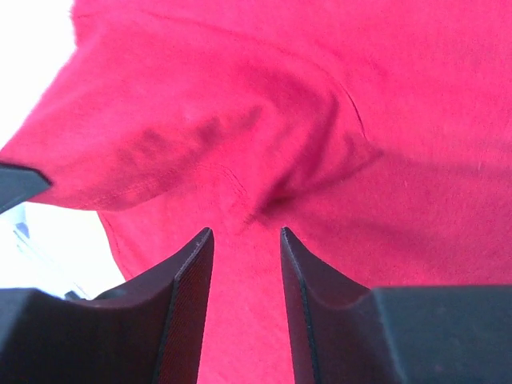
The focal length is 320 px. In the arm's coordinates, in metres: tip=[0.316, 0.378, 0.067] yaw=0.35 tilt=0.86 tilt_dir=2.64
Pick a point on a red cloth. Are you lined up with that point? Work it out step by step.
Red cloth: at (344, 122)
Where the gripper would land, going straight down: (296, 209)
Gap right in the picture ≈ 0.031 m
Gap up in the picture ≈ 0.052 m
Picture right, in the arm's axes = (cos(yaw), sin(yaw)) = (cos(0.35), sin(0.35)) = (0.939, 0.343)
Picture up, in the arm's axes = (-sin(yaw), cos(yaw)) = (-0.343, 0.939)
Move = gap right × picture right + gap up × picture up = 0.031 × (0.939, 0.343) + 0.052 × (-0.343, 0.939) = (0.011, 0.059) m
Goal = tip + move = (0.316, 0.378) + (0.011, 0.059) = (0.327, 0.437) m
Length of the move = √(0.011² + 0.059²) = 0.060 m
Lined up (within 0.02 m)? 0.060 ≥ 0.02, so no
